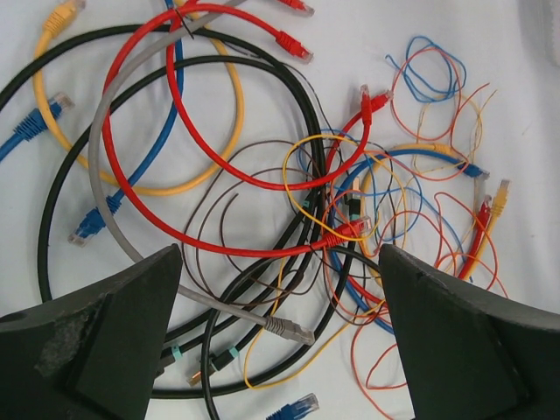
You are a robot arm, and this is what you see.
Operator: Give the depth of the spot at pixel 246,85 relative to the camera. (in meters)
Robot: The camera is 0.310 m from the spot at pixel 246,85.
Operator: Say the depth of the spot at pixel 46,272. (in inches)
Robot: That's 9.3 in.
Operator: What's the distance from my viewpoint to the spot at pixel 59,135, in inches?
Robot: I'd estimate 9.5 in.
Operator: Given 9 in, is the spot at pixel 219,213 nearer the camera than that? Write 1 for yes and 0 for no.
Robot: 0
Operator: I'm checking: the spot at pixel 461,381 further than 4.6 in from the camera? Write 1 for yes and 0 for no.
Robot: 0
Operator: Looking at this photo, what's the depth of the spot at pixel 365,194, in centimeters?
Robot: About 32.2 cm from the camera.
